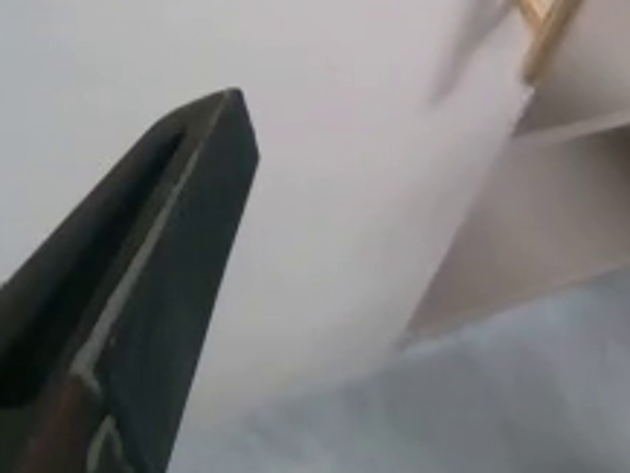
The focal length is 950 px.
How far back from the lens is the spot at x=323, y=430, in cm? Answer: About 84.7 cm from the camera.
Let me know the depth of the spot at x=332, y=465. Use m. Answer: 0.834 m, roughly.
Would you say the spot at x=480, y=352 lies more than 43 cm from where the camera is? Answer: Yes
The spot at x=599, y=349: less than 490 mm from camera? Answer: No
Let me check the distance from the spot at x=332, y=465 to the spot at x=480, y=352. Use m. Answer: Roughly 0.175 m.
